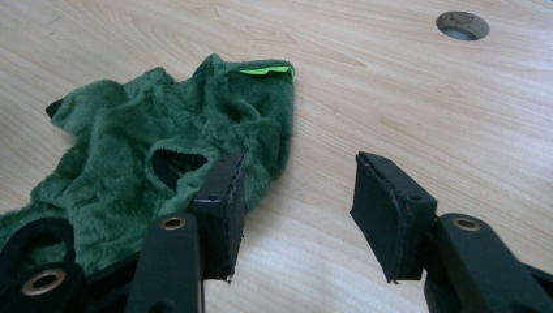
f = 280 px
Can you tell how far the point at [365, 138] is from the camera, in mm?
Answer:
approx. 214 millimeters
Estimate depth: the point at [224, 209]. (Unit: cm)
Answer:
approx. 7.2 centimeters
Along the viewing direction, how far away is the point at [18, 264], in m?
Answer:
approx. 0.155 meters
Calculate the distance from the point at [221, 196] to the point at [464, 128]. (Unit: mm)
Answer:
approx. 215 millimeters
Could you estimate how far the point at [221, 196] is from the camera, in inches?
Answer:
approx. 2.9 inches
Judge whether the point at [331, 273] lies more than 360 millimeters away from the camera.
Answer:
no
